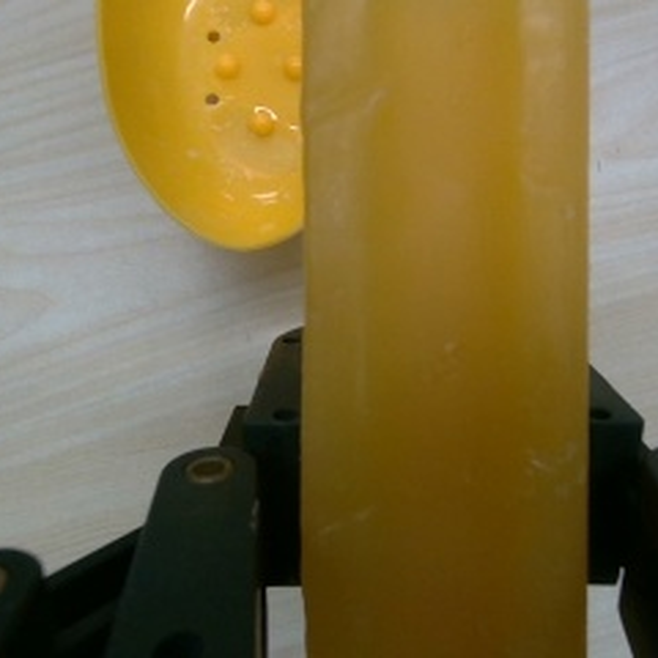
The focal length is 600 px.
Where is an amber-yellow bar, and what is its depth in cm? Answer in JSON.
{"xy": [445, 86], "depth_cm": 6.3}
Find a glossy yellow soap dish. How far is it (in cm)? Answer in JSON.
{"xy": [198, 56], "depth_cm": 18.2}
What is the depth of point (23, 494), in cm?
19.7
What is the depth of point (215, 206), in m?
0.167
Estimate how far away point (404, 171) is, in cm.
6.4
